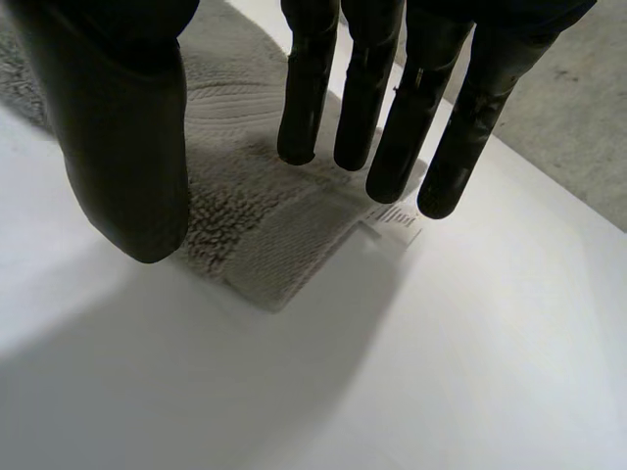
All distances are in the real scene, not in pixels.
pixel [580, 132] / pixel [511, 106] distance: 3.7 inches
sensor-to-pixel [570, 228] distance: 16.4 inches
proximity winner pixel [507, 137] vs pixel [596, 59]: pixel [596, 59]
